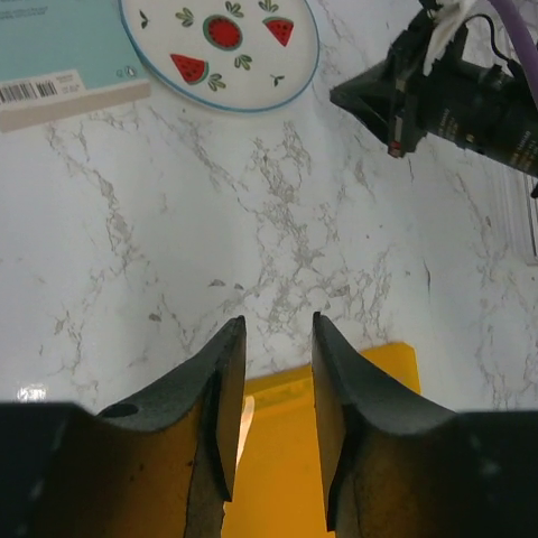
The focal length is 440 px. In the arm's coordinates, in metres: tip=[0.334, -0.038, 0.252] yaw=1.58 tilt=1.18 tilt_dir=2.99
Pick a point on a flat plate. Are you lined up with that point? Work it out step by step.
Flat plate: at (221, 46)
Going straight down, the gripper lands at: (174, 364)
Offset right in the image ≈ 0.025 m
Offset up in the image ≈ 0.315 m
Image right, in the arm's axes = (cos(yaw), sin(yaw)) = (cos(1.58), sin(1.58)) = (-0.009, 1.000)
Image up, in the arm's axes = (-sin(yaw), cos(yaw)) = (-1.000, -0.009)
Move = offset right * image right + offset up * image up = 0.025 * (-0.009, 1.000) + 0.315 * (-1.000, -0.009) = (-0.315, 0.022) m
New position = tip + move = (0.334, -0.038) + (-0.315, 0.022) = (0.019, -0.016) m
Length of the move = sqrt((-0.315)^2 + 0.022^2) = 0.316 m
Lined up (within 0.02 m)? 0.316 >= 0.02, so no
